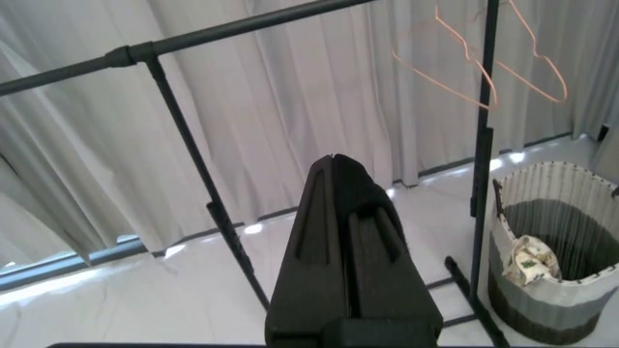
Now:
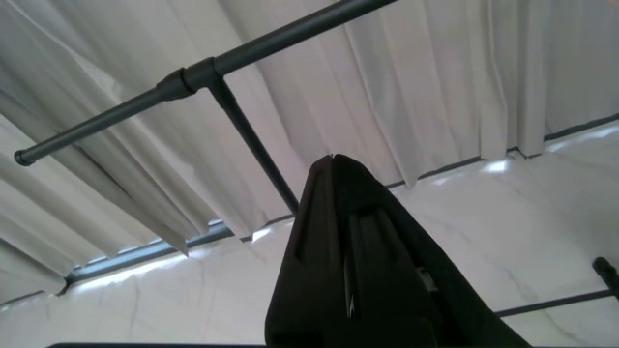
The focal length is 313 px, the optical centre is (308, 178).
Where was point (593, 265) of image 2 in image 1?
[444, 261]
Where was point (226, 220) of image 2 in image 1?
[140, 232]
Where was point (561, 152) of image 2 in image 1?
[431, 184]
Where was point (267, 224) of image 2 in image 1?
[182, 240]
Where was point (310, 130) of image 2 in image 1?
[232, 149]
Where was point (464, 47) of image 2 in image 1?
[358, 94]
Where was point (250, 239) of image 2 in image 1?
[162, 254]
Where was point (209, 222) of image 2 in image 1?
[118, 238]
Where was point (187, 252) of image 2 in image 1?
[88, 268]
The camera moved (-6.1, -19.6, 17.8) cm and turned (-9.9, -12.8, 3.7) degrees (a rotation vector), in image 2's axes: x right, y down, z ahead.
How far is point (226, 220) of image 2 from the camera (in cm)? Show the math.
Match in image 1: (140, 232)
Lens distortion: small
With the camera's turn undone = (140, 232) rotated by (9.9, 12.8, -3.7) degrees = (225, 183)
Disparity in y = 183 - 220 = -37 px
Pixels from centre = 183 - 178 = 5 px
Depth = (focal length * move down - pixels from centre * move ahead) / disparity = (313 * (-19.6) - 5 * 17.8) / (-37) = (-6134.8 - 89) / (-37) = -6223.8 / (-37) = 168.2 cm
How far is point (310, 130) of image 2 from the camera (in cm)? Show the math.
Match in image 1: (232, 149)
Lens distortion: small
With the camera's turn undone = (232, 149) rotated by (9.9, 12.8, -3.7) degrees = (299, 97)
Disparity in y = 97 - 130 = -33 px
Pixels from centre = 97 - 178 = -81 px
Depth = (focal length * move down - pixels from centre * move ahead) / disparity = (313 * (-19.6) - (-81) * 17.8) / (-33) = (-6134.8 - (-1441.8)) / (-33) = -4693 / (-33) = 142.2 cm
